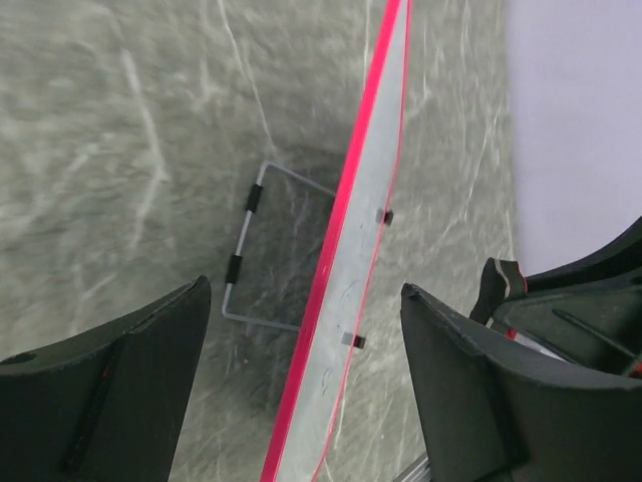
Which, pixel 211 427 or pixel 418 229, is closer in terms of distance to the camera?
pixel 211 427

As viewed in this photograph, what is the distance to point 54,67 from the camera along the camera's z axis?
0.272m

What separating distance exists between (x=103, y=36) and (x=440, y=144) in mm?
437

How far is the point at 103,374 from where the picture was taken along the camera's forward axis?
77 millimetres

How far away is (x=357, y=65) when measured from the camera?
1.498ft

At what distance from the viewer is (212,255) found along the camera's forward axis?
1.155 feet

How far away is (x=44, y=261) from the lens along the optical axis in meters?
0.273

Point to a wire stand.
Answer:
(233, 269)

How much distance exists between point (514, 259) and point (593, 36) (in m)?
0.389

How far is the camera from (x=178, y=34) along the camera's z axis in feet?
1.065

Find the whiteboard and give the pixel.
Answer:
(356, 271)

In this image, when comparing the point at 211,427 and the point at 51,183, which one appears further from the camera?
the point at 211,427

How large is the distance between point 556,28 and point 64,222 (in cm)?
79.1

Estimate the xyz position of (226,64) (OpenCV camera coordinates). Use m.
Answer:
(-0.084, -0.161, 0.353)

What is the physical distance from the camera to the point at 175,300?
11.8cm

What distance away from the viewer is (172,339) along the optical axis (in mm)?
113

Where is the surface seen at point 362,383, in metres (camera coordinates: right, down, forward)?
(0.053, 0.172, 0.484)

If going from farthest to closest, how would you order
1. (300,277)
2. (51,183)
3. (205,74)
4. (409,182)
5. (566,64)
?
(566,64)
(409,182)
(300,277)
(205,74)
(51,183)

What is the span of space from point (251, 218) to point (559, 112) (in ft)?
2.037
